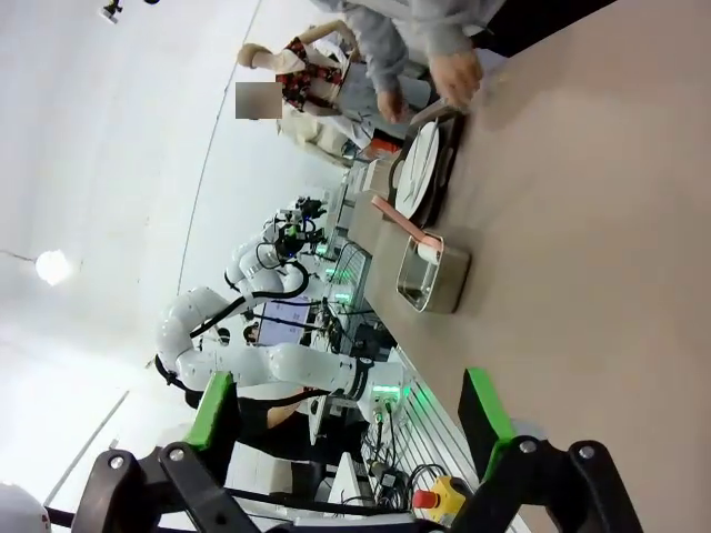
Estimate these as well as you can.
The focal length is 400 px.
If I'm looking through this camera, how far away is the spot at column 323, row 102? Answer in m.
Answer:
~2.171 metres
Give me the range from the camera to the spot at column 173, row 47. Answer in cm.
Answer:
~399.8 centimetres
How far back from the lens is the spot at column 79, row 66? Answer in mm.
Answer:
~3525 millimetres
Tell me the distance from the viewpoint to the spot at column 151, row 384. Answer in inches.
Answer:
~156.3 inches
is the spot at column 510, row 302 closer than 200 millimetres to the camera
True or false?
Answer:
False
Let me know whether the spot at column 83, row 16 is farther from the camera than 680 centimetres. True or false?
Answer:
False
